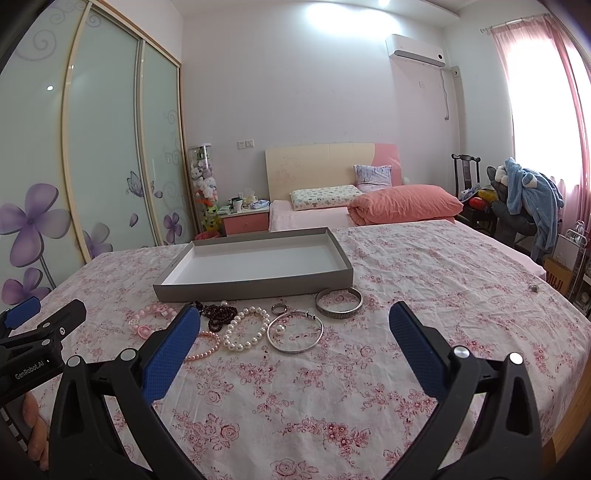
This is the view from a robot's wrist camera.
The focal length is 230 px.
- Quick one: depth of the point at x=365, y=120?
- 2227 mm
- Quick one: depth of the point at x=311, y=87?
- 2065 mm
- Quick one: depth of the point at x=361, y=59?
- 1954 mm
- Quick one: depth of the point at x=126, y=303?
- 326 mm
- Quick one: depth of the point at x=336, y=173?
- 2324 mm
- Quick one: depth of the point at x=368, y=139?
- 2303 mm
